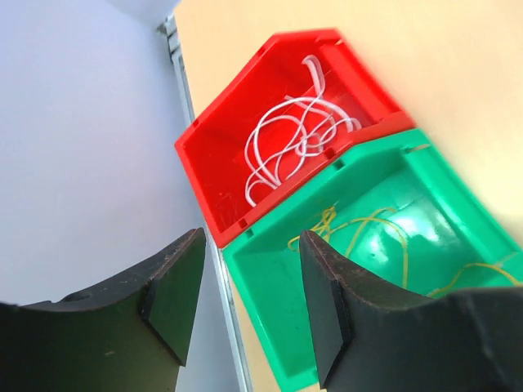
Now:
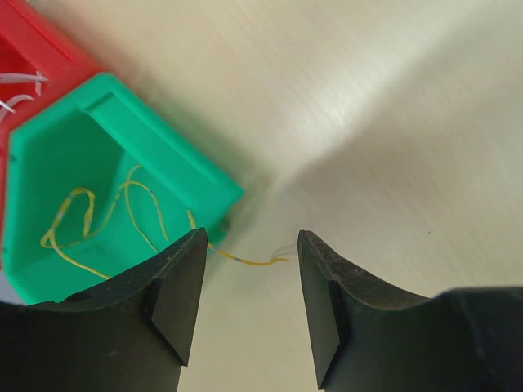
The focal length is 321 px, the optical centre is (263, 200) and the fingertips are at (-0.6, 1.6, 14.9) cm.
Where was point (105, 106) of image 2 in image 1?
[419, 154]
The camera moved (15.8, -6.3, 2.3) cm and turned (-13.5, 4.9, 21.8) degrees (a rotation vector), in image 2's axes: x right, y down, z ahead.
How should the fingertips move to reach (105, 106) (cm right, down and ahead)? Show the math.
Match in image 1: (419, 154)
Lens distortion: small
With the camera's turn undone = (419, 154) rotated by (13.5, -4.9, -21.8) degrees = (355, 23)
Disparity in x = 355 - 105 = 250 px
Pixels from centre = 355 - 263 = 92 px
Depth = (focal length * move right - pixels from centre * move ahead) / disparity = (321 * 15.8 - 92 * 2.3) / 250 = (5071.8 - 211.6) / 250 = 4860.2 / 250 = 19.4 cm
Right of the camera ≈ -9.7 cm
Down from the camera ≈ -5.8 cm
Offset = (right, down, depth) - fingertips = (-9.7, -5.8, 19.4) - (-0.6, 1.6, 14.9) = (-9.1, -7.4, 4.5) cm
Between the fingers? no
